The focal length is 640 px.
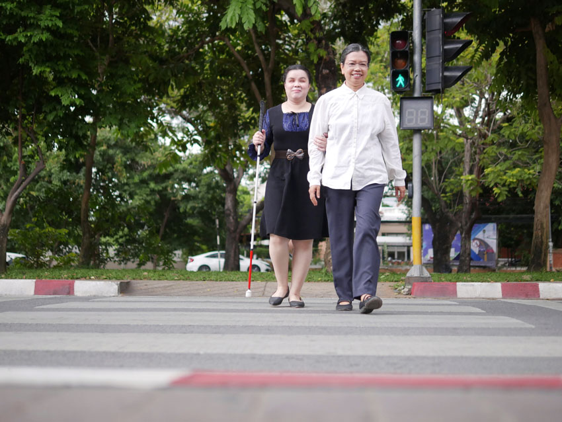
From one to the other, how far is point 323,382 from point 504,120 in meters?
21.4

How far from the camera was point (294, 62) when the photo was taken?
16578mm

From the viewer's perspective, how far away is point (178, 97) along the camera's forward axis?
19000 mm

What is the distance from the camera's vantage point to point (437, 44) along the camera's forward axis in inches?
347

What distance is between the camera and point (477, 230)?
3181 centimetres

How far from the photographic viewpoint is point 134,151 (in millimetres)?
29125

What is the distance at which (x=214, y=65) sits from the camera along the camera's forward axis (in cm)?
1625

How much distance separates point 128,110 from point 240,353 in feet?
34.8

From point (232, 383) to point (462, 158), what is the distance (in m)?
26.6

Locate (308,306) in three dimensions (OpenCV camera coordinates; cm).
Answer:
(25, 88, 589)

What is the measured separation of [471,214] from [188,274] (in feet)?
54.7

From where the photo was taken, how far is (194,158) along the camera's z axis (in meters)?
28.4

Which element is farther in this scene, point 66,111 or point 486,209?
point 486,209

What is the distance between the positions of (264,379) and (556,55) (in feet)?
40.1

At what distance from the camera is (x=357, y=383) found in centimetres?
223

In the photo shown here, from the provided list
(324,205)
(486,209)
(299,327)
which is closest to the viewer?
(299,327)

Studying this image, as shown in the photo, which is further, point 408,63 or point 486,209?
point 486,209

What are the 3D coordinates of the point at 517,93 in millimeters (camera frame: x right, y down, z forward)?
(5013, -2489, 13500)

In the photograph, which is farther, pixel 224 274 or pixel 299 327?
pixel 224 274

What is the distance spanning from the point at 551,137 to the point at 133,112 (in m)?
8.47

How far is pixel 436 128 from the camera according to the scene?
70.0ft

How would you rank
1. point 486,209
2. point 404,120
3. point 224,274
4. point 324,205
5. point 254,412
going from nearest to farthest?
point 254,412, point 324,205, point 404,120, point 224,274, point 486,209

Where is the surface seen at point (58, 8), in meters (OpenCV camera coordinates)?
(-3.84, -3.50, 10.98)
